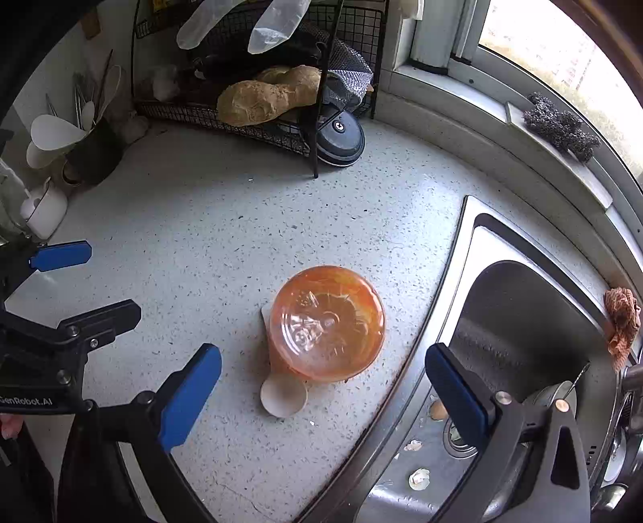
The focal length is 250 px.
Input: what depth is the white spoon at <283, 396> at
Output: Approximately 14.4 centimeters.
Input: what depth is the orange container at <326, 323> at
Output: Approximately 12.2 centimeters.
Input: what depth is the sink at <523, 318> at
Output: Approximately 26.3 centimeters.
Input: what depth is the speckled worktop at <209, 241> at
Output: Approximately 20.2 centimeters.
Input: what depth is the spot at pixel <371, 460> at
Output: Approximately 13.5 centimeters.
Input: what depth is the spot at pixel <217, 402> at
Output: Approximately 15.1 centimeters.
